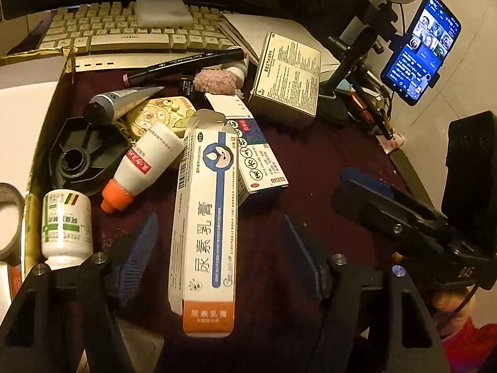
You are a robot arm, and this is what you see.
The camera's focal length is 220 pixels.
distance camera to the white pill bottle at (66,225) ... 3.8 inches
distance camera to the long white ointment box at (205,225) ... 4.8 inches
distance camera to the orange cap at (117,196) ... 5.2 inches
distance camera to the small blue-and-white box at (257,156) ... 6.4 inches
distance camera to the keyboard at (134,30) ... 9.9 inches
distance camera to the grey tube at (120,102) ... 5.7 inches
